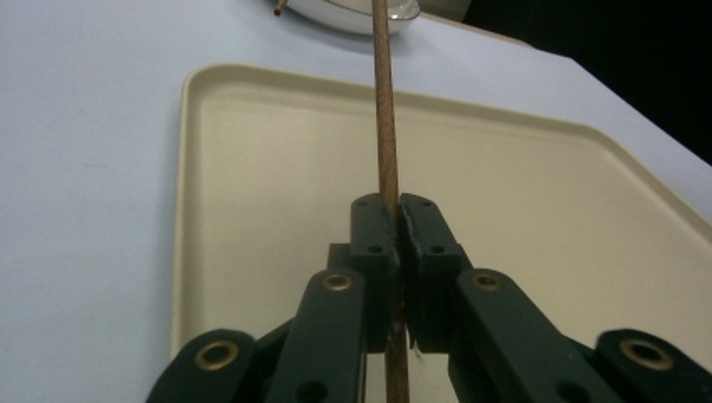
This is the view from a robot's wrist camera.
Q: the surface at 361,99 vs the surface at 99,84, which is further away
A: The surface at 361,99.
Q: Give me the depth of the surface at 507,59.
A: 47.5 centimeters.
Q: Which one is deeper in the image, the surface at 319,125 or the surface at 157,197?
A: The surface at 319,125.
